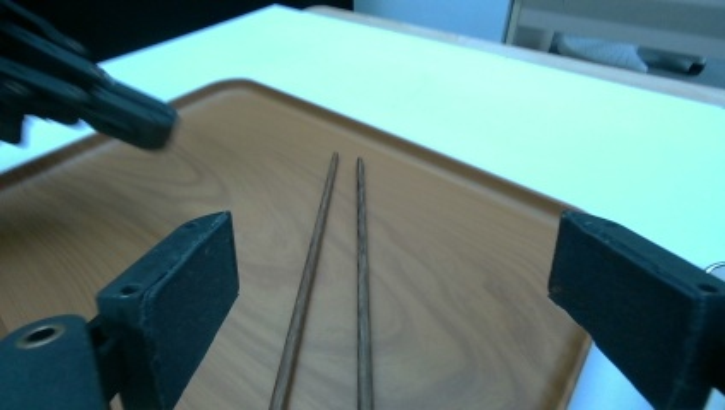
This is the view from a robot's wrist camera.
Which is further into the scene, point column 218, row 173 or the chopsticks seen at column 317, row 231? Point column 218, row 173 is further.
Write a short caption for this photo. Gripper above a wooden tray
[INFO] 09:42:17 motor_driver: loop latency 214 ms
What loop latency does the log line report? 214 ms
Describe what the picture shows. Dark gripper jaws reach over a brown wood-grain tray with thin brown sticks lying on it, set on a pale table.
How much farther off is point column 589, row 43 than point column 430, row 169? Point column 589, row 43 is 136.0 centimeters farther back.
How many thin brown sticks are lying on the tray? There are two thin brown sticks on the tray.
